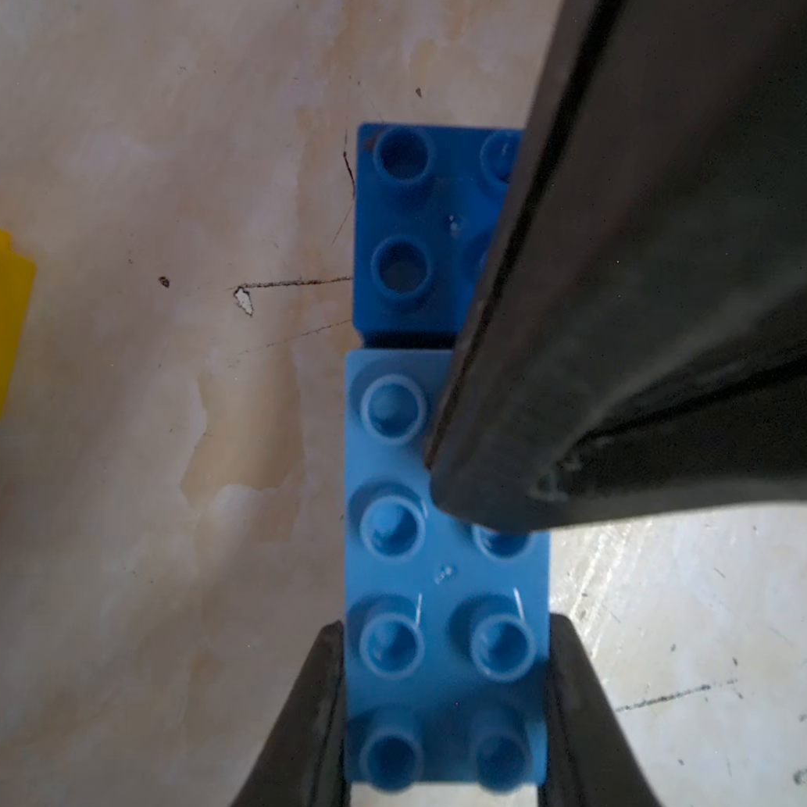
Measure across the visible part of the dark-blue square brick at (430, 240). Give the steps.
Actual size ≈ 3.0 cm
Edge pixels: (424, 338), (439, 127)
Apparent size = √((439 - 424)² + (338 - 127)²) = 212 px
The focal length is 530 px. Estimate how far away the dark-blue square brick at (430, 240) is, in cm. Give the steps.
Depth = focal length × actual size / apparent size = 530 × 3.0 / 212 = 7.5 cm
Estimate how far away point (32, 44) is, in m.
0.139
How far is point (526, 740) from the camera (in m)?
0.075
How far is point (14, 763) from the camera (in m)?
0.122
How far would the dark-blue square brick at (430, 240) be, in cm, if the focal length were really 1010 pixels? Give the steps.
Depth = focal length × actual size / apparent size = 1010 × 3.0 / 212 = 14.3 cm
